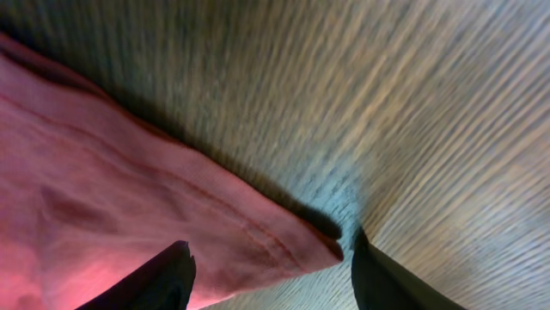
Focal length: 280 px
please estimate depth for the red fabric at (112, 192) 91 millimeters
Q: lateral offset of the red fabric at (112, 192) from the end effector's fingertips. left: 53 millimeters
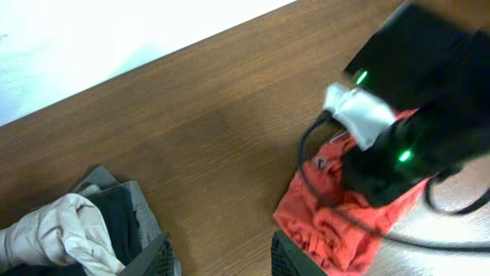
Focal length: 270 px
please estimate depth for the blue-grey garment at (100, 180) 460 millimeters
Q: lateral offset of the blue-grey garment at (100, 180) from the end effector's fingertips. left: 213 millimeters
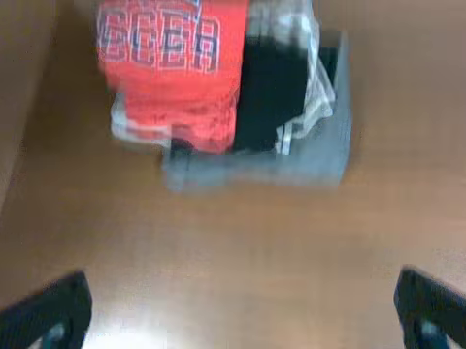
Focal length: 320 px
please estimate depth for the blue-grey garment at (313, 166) 444 millimeters
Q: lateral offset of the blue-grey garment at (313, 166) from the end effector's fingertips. right: 94 millimeters
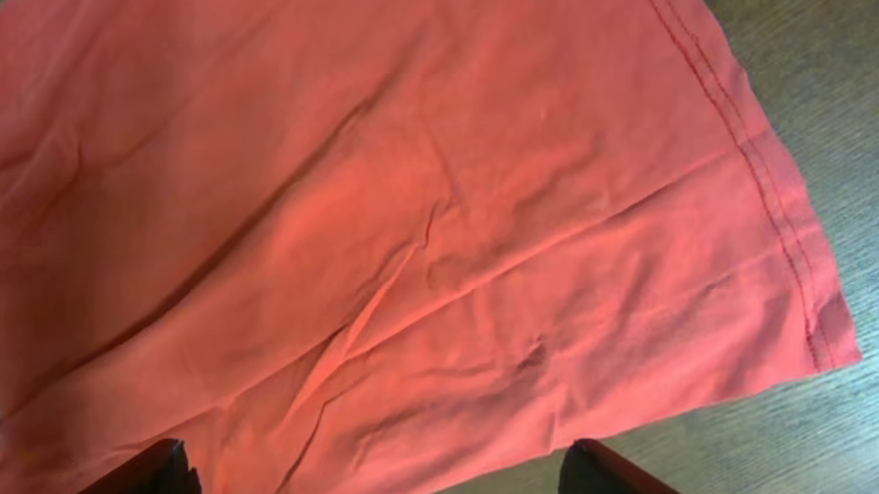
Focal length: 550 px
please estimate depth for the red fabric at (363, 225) 334 millimeters
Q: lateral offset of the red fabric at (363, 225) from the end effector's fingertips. left: 9 millimeters
